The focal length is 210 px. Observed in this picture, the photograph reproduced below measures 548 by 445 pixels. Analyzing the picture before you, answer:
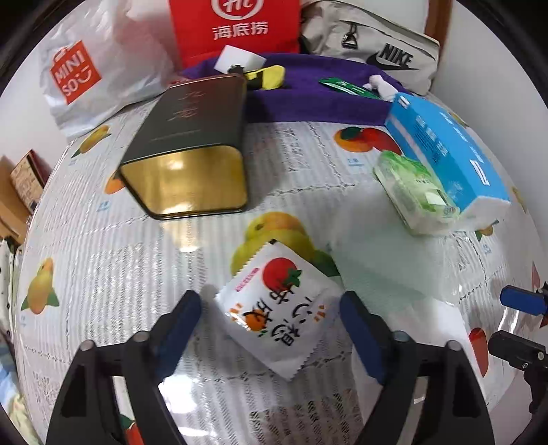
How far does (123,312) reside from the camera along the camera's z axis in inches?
4.45

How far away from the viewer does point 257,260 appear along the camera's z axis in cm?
12.6

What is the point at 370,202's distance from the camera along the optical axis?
0.155 m

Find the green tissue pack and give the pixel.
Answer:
(414, 192)

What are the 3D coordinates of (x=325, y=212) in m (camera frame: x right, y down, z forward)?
(0.041, -0.019, 0.151)

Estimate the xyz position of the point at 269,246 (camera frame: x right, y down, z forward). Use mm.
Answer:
(-1, 5, 131)

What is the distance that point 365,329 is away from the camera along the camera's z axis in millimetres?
76

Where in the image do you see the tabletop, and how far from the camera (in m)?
(103, 274), 0.126 m

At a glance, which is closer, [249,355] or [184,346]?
[184,346]

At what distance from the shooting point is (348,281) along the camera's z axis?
0.125m

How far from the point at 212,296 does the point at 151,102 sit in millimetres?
342

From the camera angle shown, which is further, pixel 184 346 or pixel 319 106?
pixel 319 106

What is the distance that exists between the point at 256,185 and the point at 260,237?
0.156 ft

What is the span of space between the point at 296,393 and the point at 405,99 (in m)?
0.281

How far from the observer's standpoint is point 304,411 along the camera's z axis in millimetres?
88

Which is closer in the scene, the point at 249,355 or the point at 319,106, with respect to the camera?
the point at 249,355

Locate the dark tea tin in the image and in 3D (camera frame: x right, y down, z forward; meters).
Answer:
(192,147), at (-0.040, -0.047, 0.096)

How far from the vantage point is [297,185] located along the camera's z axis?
0.163m

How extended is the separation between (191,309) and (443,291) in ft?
0.566

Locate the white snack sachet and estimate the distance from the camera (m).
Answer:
(279, 310), 0.113 m

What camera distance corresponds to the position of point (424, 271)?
0.126 meters
